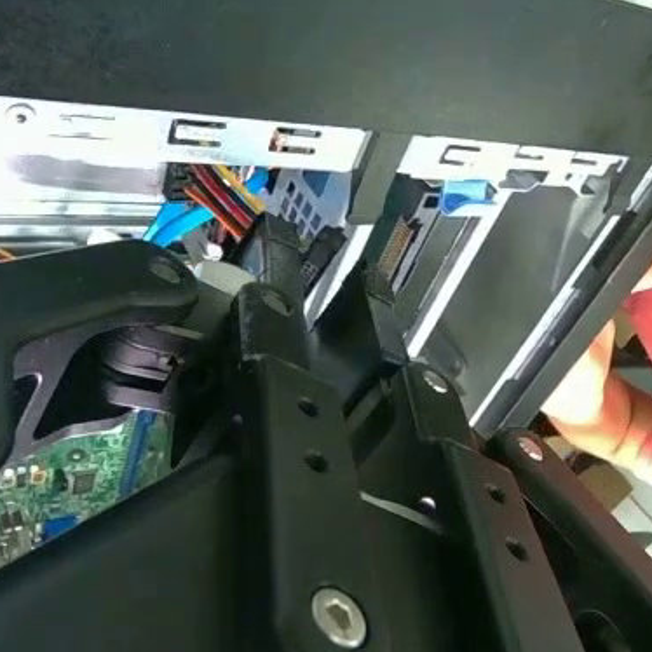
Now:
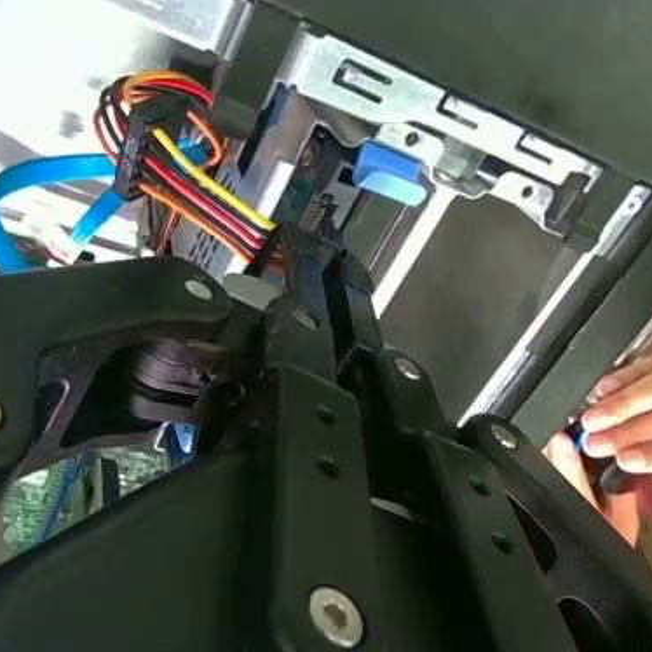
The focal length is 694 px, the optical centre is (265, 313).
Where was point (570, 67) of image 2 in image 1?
[618, 103]
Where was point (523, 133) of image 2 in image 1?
[576, 152]
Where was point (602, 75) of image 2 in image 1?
[640, 101]
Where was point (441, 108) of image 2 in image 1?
[517, 154]
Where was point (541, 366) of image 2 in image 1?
[585, 298]
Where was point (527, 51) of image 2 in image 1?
[586, 104]
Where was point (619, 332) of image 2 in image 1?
[645, 261]
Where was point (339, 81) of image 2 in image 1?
[442, 161]
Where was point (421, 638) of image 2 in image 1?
on the gripper
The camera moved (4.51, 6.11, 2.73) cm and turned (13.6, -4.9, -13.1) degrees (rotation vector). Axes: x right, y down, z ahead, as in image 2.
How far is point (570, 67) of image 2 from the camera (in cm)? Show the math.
Same point in image 1: (618, 103)
Lens distortion: small
Corrected for the turn = (618, 103) rotated by (-13.6, 4.9, 13.1) degrees = (705, 359)
Shift in y = 359 - 67 = 292 px
Pixels from centre = 359 - 313 = 46 px
Depth = (focal length · move down - pixels from centre · move ahead) / shift = (694 · 6.11 - 46 · 2.73) / 292 = (4240.34 - 125.58) / 292 = 4114.76 / 292 = 14.1 cm
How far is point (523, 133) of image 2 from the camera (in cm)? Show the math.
Same point in image 1: (576, 152)
Lens distortion: small
Corrected for the turn = (576, 152) rotated by (-13.6, 4.9, 13.1) degrees = (656, 398)
Shift in y = 398 - 133 = 265 px
Pixels from centre = 398 - 313 = 85 px
Depth = (focal length · move down - pixels from centre · move ahead) / shift = (694 · 6.11 - 85 · 2.73) / 265 = (4240.34 - 232.05) / 265 = 4008.29 / 265 = 15.1 cm
